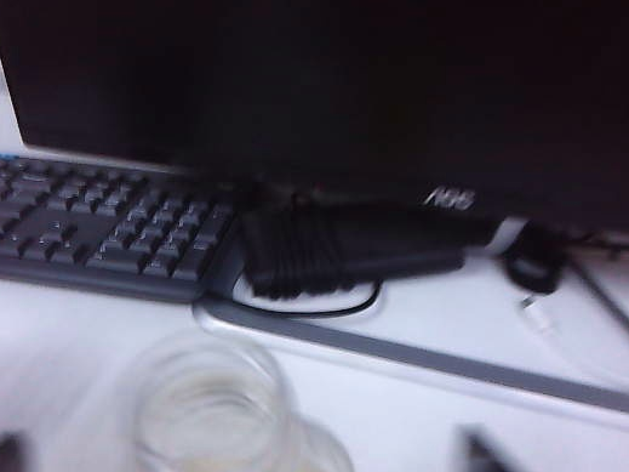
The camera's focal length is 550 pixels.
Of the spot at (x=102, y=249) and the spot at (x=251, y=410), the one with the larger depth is the spot at (x=102, y=249).
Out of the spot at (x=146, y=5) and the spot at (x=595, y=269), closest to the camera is the spot at (x=146, y=5).
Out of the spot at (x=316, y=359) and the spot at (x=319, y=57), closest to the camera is the spot at (x=319, y=57).
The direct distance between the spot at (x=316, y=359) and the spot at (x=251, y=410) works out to 5.2 centimetres.
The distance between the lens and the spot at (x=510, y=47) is 25.4 centimetres.
